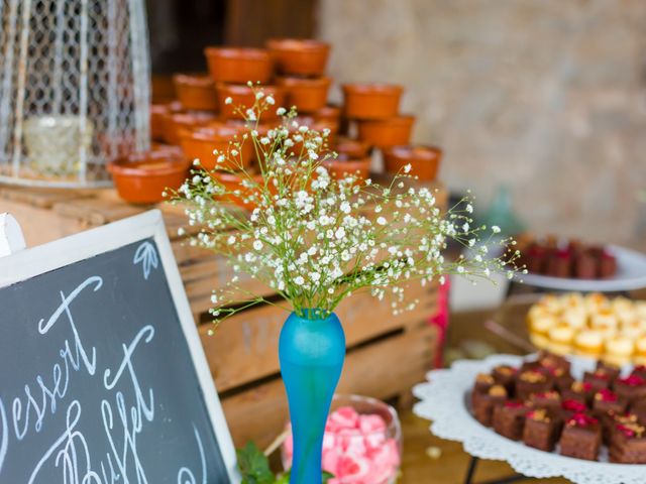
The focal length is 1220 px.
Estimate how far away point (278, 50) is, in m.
1.842
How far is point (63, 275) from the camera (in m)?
1.339
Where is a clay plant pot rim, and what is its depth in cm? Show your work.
Location: (149, 158)
Opposite edges: (108, 166), (191, 161)
Size in the image = √((191 − 108)² + (166 − 161)²) = 83 px
True size ≈ 11.5 cm
Depth = focal length × true size ÷ size in the image = 1220 × 11.5 ÷ 83 = 169.0 cm
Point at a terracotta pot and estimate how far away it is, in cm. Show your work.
Location: (148, 174)
Opposite edges: (114, 182), (190, 166)
Size in the image = √((190 − 114)² + (182 − 166)²) = 78 px
True size ≈ 10.6 cm
Depth = focal length × true size ÷ size in the image = 1220 × 10.6 ÷ 78 = 165.8 cm
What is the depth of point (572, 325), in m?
2.149
